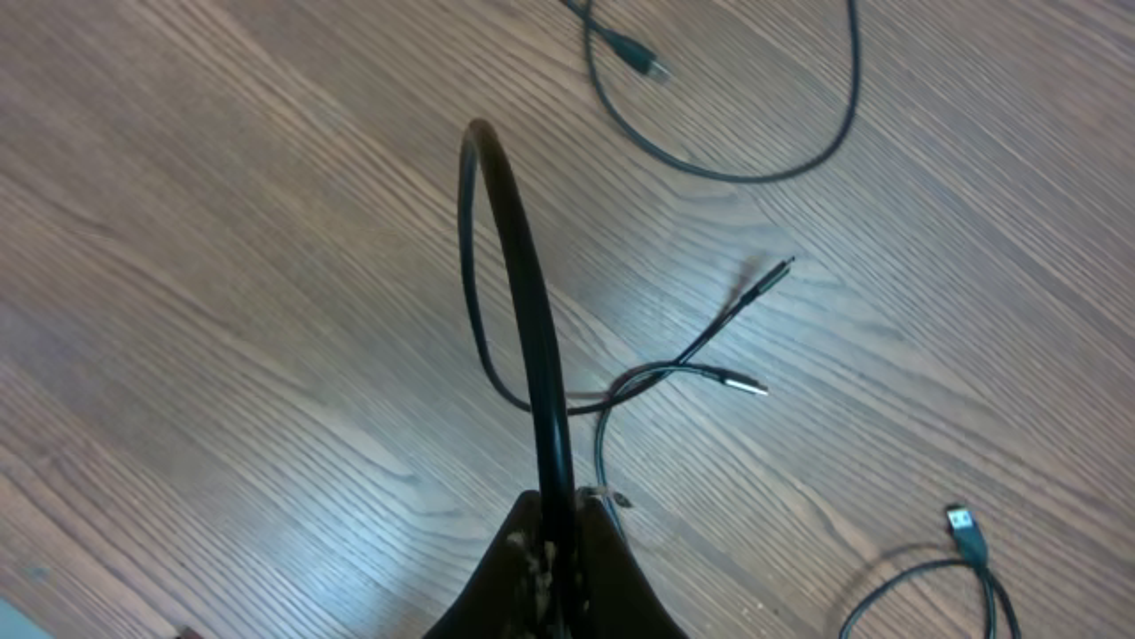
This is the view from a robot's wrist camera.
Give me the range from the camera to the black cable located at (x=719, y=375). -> 15.2 inches
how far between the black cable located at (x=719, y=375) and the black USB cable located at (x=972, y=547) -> 8.3 inches
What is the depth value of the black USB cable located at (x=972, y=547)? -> 15.3 inches
